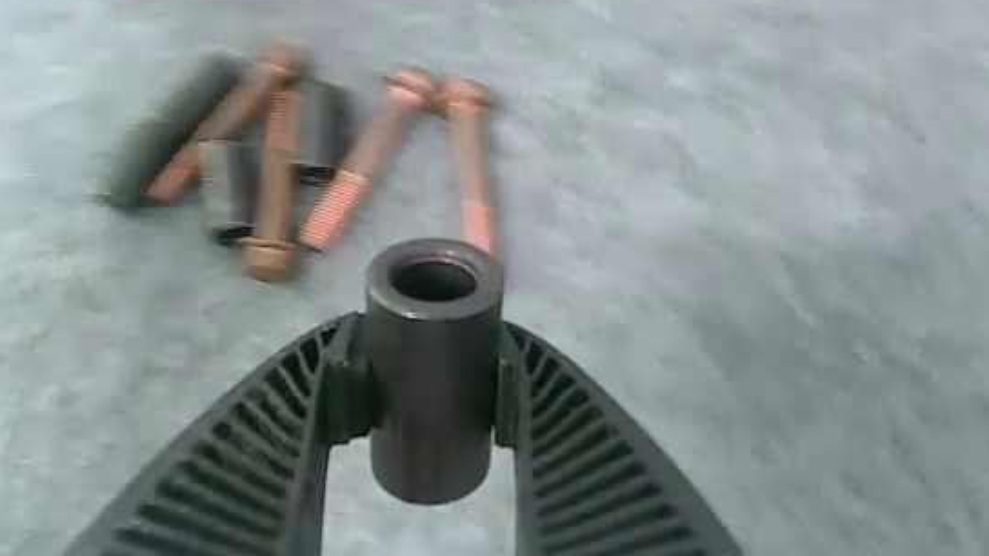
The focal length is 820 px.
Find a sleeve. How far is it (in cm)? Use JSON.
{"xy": [433, 318], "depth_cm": 11.2}
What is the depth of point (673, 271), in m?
0.269
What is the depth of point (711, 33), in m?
0.305
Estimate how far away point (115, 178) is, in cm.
29.3
